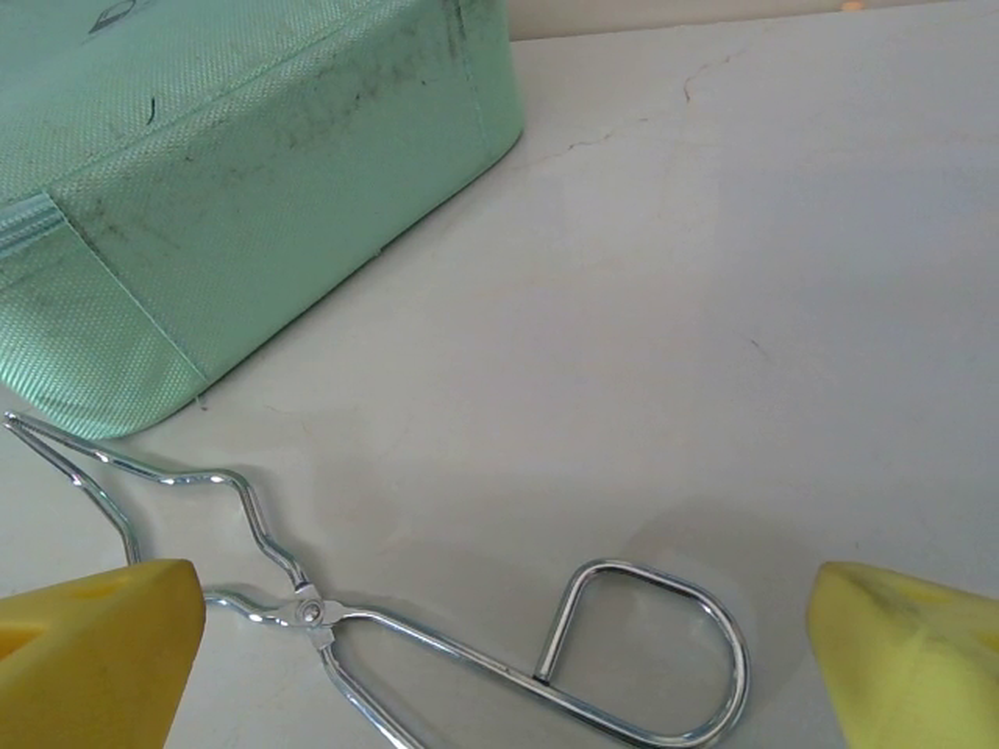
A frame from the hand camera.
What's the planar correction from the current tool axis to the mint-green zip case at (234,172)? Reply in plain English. I'd say 0.087 meters left and 0.042 meters up.
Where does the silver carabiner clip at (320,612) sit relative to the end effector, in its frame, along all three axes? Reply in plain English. 0.049 meters left, 0.058 meters down and 0.048 meters forward to reach the silver carabiner clip at (320,612).
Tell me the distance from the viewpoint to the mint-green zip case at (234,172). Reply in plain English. The camera is 0.196 meters from the mint-green zip case at (234,172).
